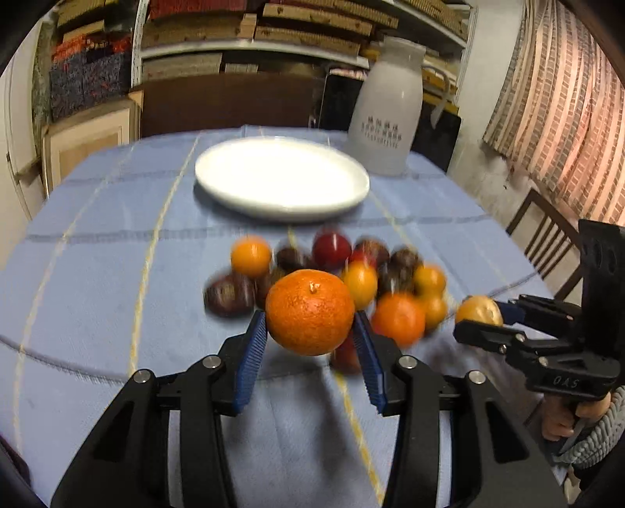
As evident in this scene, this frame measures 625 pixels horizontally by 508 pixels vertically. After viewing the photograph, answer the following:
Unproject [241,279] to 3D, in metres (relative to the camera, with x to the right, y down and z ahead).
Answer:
(-0.053, 0.017, 0.185)

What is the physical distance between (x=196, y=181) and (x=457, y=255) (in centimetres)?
40.9

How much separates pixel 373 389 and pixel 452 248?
314mm

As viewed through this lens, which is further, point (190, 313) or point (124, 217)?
point (124, 217)

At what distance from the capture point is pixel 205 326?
0.173 meters

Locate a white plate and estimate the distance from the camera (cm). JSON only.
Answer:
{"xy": [282, 178], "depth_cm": 36.2}

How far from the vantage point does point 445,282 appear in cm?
21.7

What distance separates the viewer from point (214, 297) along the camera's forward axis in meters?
0.173

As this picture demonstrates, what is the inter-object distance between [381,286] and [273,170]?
0.880 ft

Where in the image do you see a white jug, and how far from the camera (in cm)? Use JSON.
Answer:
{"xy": [389, 110], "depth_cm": 37.1}

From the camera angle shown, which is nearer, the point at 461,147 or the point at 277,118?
the point at 277,118

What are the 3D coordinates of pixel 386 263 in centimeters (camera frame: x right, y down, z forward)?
(8.5, 0.6, 25.2)

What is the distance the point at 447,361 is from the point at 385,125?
40.6cm

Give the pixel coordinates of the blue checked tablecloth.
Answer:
(98,242)

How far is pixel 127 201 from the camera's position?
268 mm

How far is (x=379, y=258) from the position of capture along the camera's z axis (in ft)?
0.795

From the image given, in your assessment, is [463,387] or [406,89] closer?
[463,387]

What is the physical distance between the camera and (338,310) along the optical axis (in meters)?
0.115

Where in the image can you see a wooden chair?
[547, 242]

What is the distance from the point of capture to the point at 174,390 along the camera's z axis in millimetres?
64

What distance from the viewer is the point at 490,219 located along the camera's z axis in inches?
16.46
